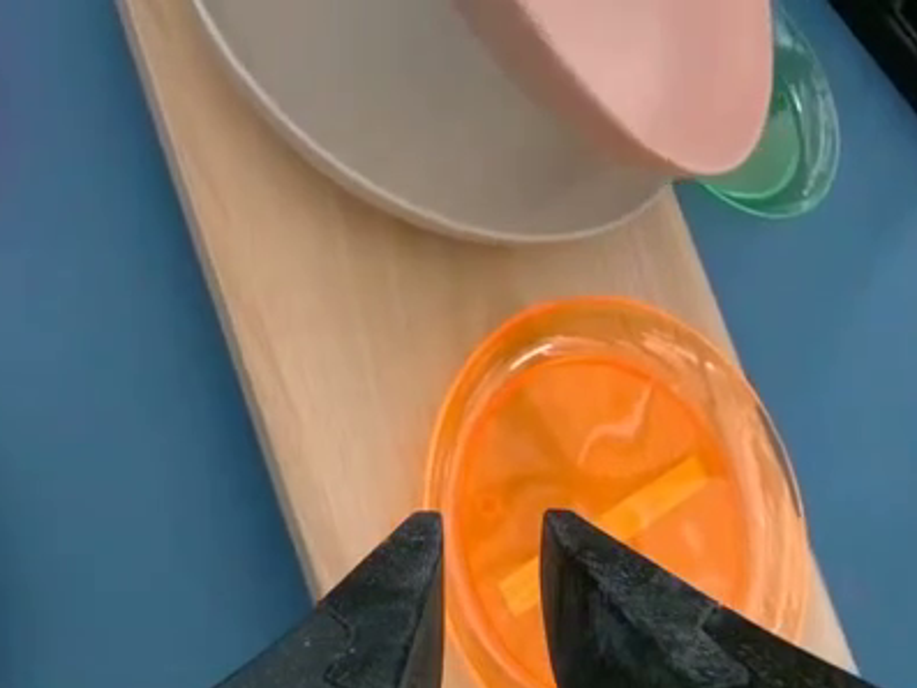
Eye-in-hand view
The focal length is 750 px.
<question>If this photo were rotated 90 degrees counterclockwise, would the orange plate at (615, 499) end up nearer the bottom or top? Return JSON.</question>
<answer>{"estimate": "top"}</answer>
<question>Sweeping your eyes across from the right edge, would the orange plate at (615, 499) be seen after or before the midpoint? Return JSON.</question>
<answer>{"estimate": "before"}</answer>
